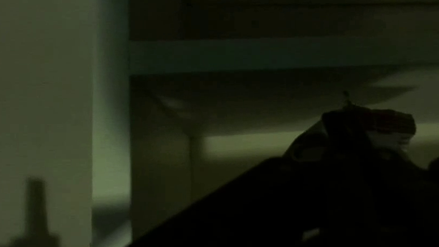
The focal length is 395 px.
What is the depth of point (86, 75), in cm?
52.4
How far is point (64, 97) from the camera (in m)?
0.517
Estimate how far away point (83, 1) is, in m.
0.532
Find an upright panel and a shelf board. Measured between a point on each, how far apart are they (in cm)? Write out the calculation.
Upright panel: at (110, 117), depth ≈ 14.3 cm
Shelf board: at (355, 51), depth ≈ 15.9 cm
Difference in the image plane ≈ 9.6 cm
Depth difference = 15.9 - 14.3 = 1.6 cm
Straight-line distance = √(difference in the image plane² + depth difference²) = √(9.6² + 1.6²) = 9.7 cm
